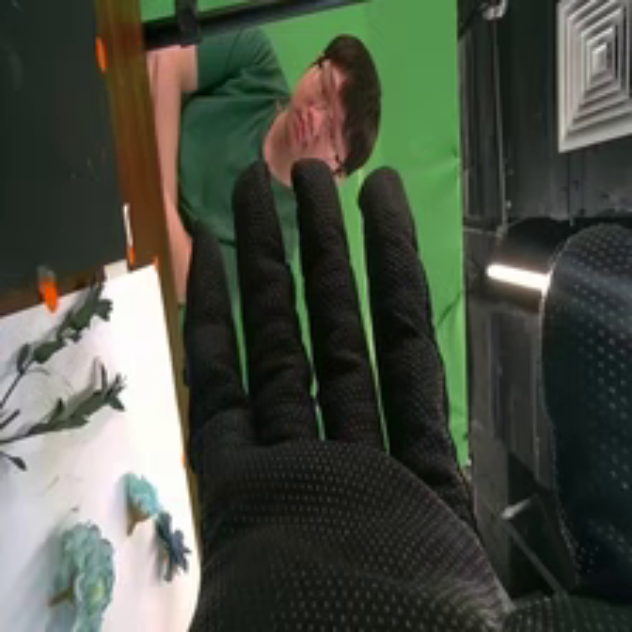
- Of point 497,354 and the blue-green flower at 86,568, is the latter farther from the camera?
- no
